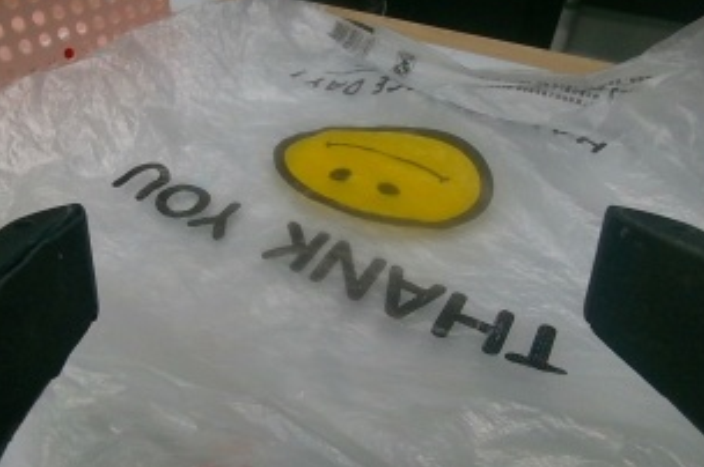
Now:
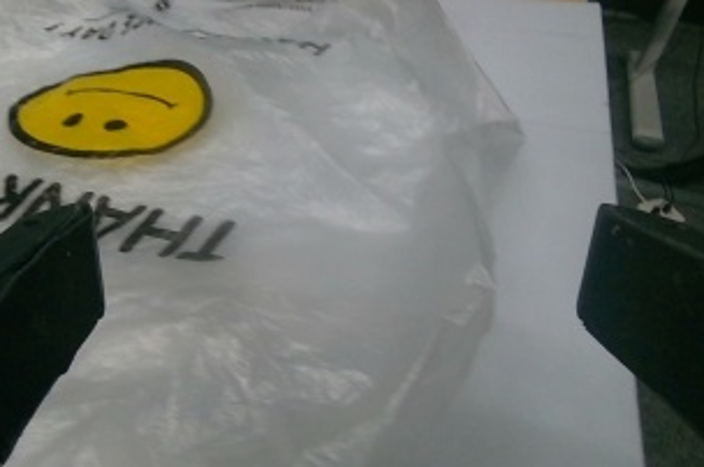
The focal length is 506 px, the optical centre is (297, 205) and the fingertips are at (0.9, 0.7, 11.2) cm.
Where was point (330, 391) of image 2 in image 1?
out of view
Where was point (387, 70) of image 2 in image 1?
[683, 184]
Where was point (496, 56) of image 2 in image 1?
out of view
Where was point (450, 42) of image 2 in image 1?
out of view
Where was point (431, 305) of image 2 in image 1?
out of view
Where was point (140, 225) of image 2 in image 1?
[444, 307]
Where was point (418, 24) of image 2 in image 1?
out of view
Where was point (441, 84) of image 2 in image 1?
out of view
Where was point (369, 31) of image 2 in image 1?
[652, 136]
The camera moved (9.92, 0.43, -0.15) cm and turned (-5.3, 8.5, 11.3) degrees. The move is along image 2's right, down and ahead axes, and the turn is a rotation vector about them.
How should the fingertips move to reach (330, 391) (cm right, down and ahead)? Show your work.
Match in image 1: out of view, so can't triangulate
Depth ≈ 15.5 cm
Right of the camera = (x − centre x) × depth / focal length = (330 − 297) × 15.5 / 506 = 1.0 cm
Down from the camera = (y − centre y) × depth / focal length = (391 − 205) × 15.5 / 506 = 5.7 cm
Offset = (right, down, depth) − fingertips = (1.0, 5.7, 15.5) − (0.9, 0.7, 11.2) = (0.1, 5.0, 4.3) cm
If I closed now, would that point be between the fingertips? no
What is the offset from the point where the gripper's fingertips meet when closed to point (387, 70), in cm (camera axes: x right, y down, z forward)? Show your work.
Match in image 1: (683, 184)
Lens distortion: small
Corrected for the turn = (683, 184) rotated by (5.3, -8.5, -11.3) degrees = (566, 79)
Disparity in x = 566 − 387 = 179 px
Pixels from centre = 566 − 297 = 269 px
Depth = (focal length × move right − pixels from centre × move ahead) / disparity = (506 × 9.92 − 269 × (-0.15)) / 179 = (5019.52 − (-40.35)) / 179 = 5059.87 / 179 = 28.3 cm
Right of the camera = (x − centre x) × depth / focal length = (387 − 297) × 28.3 / 506 = 5.0 cm
Down from the camera = (y − centre y) × depth / focal length = (70 − 205) × 28.3 / 506 = -7.6 cm
Offset = (right, down, depth) − fingertips = (5.0, -7.6, 28.3) − (0.9, 0.7, 11.2) = (4.1, -8.3, 17.1) cm
If I closed now, would that point be between the fingertips? no
